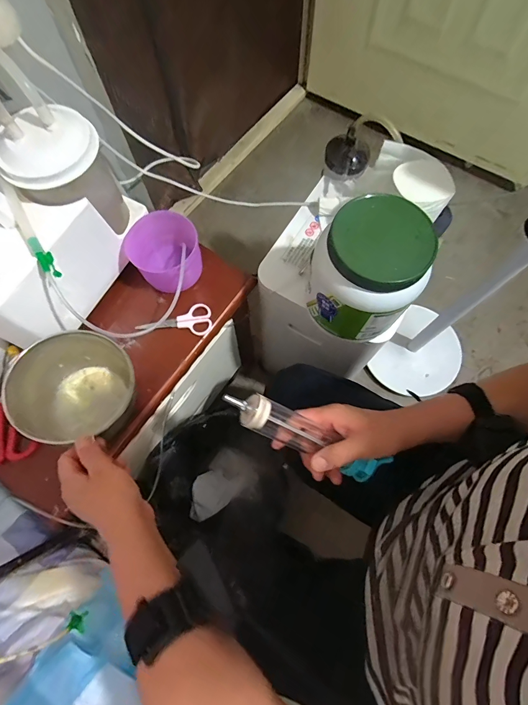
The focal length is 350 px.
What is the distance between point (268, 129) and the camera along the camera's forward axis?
42.25 inches

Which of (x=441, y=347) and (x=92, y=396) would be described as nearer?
(x=92, y=396)

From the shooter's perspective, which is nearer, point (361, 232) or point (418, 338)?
point (361, 232)

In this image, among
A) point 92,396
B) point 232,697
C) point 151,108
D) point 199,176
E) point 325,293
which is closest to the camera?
point 232,697

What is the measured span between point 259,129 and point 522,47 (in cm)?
67.6

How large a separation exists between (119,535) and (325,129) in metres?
1.179

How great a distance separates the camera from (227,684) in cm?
25.8

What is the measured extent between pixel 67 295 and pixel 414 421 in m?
0.533

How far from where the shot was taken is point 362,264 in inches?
14.94

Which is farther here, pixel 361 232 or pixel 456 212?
pixel 456 212

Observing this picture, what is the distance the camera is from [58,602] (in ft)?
1.567

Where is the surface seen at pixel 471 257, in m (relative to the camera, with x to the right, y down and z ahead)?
(0.574, -0.262, 0.960)

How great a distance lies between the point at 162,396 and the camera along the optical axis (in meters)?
0.526

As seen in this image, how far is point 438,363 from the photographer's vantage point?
0.952m

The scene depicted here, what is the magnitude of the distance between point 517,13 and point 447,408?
63.0 cm

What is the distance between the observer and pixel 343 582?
20.61 inches

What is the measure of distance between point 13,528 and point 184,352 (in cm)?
36.0

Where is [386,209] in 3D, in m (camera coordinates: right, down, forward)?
(0.139, -0.163, 0.394)

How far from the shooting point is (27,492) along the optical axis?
47.4cm

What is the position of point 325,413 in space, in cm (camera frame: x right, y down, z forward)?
(6.8, 6.8, 38.8)

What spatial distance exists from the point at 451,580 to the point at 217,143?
1.298 metres

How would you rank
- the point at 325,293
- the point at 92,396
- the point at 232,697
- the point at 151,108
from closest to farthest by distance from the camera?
the point at 232,697 < the point at 325,293 < the point at 92,396 < the point at 151,108

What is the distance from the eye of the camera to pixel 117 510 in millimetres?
337
